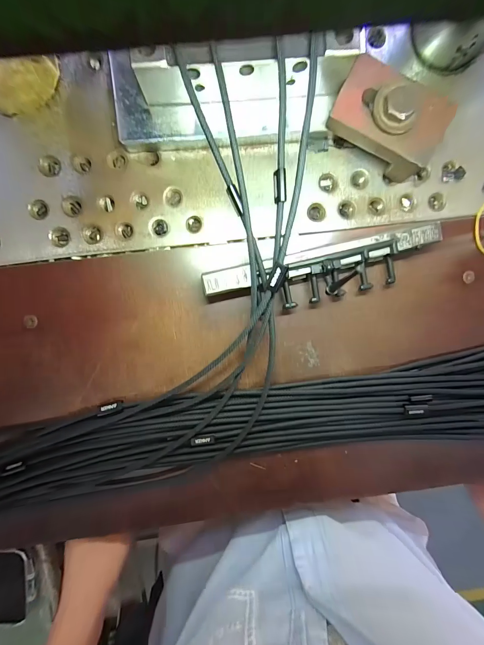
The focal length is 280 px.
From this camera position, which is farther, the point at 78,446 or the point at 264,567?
the point at 264,567

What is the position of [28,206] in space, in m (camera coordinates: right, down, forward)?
(-0.157, -0.085, 0.204)

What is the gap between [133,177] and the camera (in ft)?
0.68

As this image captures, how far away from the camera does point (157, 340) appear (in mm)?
221

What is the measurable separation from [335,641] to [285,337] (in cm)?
20.0

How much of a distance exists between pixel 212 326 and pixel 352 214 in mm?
141

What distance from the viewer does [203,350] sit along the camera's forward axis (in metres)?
0.22

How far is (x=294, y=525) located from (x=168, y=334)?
213 mm

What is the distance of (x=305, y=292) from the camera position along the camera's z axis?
0.22m

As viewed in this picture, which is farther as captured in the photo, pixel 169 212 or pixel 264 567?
pixel 264 567

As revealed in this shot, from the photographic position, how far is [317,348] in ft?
0.74

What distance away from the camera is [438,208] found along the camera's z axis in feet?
0.73

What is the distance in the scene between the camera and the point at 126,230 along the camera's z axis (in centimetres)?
21.3

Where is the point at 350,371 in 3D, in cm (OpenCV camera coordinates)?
(8.9, 4.0, 22.8)

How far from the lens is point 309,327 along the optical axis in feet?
0.74

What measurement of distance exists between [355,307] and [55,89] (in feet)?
0.90

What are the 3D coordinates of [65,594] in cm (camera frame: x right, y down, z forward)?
(-15.1, 23.2, 23.8)

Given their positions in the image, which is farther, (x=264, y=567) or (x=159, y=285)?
(x=264, y=567)

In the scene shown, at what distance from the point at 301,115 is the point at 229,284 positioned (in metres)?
0.15

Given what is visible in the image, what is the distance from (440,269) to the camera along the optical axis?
0.23m

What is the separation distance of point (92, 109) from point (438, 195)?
0.27 m
